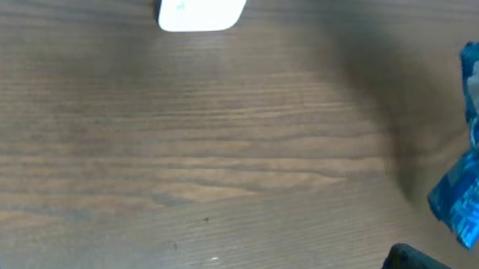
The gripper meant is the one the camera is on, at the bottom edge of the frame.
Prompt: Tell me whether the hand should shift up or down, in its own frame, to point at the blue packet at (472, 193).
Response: Down.

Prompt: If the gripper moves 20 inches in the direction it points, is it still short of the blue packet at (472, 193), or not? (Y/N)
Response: N.

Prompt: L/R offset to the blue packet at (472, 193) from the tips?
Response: Right by 0.234 meters.

